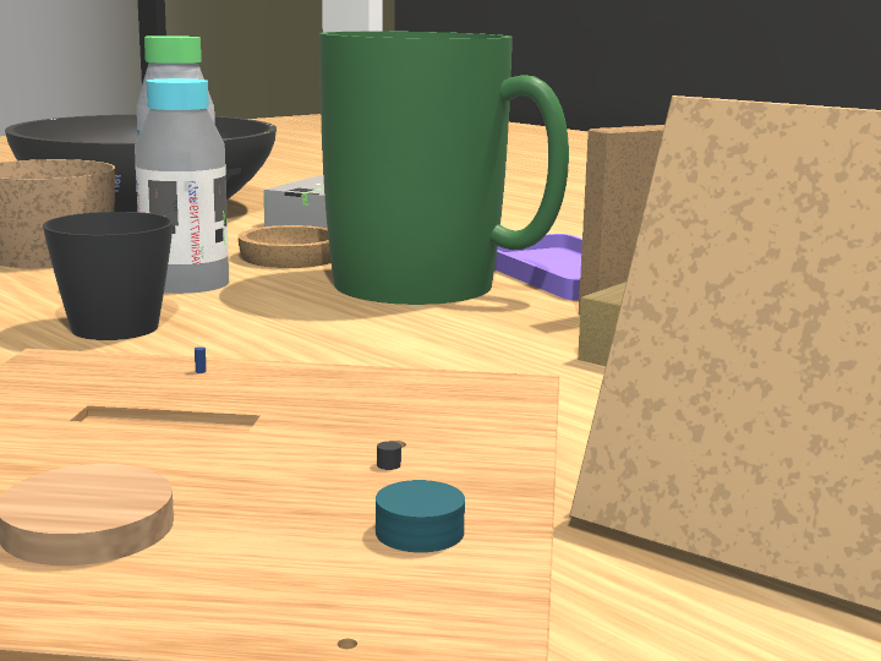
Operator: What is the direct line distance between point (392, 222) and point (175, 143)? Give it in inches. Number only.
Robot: 4.5
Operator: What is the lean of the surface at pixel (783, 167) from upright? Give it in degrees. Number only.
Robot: 23
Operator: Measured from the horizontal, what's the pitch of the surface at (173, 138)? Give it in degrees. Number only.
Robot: 65
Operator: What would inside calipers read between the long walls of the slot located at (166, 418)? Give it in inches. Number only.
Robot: 0.6
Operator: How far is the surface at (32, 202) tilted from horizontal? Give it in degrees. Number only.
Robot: 86
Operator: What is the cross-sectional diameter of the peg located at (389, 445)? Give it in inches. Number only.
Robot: 0.3
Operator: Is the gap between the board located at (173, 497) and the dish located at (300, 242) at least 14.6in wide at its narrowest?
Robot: no
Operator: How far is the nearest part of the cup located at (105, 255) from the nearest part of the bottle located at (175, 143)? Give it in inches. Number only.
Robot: 1.5
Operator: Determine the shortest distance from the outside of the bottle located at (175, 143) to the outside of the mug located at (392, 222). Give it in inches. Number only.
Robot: 1.9
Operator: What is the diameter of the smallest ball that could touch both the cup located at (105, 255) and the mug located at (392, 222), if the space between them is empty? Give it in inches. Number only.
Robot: 3.5
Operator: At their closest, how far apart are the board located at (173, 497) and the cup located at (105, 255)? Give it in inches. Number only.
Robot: 2.0
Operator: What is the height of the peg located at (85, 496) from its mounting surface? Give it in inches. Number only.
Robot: 0.3
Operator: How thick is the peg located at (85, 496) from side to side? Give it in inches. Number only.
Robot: 1.7
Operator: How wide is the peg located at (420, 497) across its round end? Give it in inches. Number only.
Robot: 0.9
